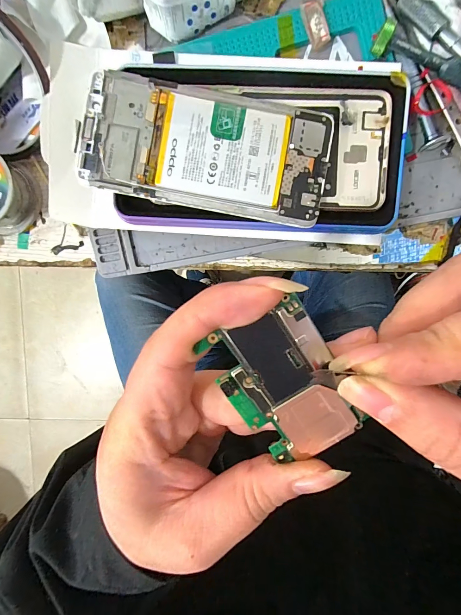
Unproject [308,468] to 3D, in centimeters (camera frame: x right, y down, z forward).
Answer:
(2.9, 6.0, 10.9)

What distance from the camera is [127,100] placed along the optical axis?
184 mm

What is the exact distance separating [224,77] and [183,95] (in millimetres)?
33

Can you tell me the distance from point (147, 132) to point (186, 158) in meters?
0.031

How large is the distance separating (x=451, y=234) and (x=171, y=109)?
21.5 centimetres

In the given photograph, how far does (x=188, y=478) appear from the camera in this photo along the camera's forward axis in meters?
0.117

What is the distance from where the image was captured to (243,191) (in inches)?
7.22

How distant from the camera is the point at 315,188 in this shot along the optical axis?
18.6 centimetres

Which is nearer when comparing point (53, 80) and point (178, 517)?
point (178, 517)

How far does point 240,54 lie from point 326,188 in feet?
0.366

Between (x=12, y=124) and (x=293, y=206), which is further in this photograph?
(x=12, y=124)

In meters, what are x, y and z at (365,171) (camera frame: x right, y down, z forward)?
(0.090, -0.090, 0.193)

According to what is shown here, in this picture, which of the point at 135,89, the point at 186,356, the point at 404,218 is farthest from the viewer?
the point at 404,218

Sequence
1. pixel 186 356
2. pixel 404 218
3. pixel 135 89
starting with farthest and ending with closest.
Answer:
pixel 404 218
pixel 135 89
pixel 186 356

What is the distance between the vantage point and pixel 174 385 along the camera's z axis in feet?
0.324

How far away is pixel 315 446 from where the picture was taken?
11.2 cm

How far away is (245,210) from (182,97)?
0.080 meters

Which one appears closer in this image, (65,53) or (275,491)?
(275,491)

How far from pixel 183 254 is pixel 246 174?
0.073 m

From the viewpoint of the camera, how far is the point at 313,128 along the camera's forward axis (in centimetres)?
18.4

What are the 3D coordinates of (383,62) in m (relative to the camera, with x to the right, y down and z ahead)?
(0.104, -0.166, 0.197)

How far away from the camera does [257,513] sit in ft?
0.366

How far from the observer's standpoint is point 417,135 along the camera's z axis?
0.679 ft
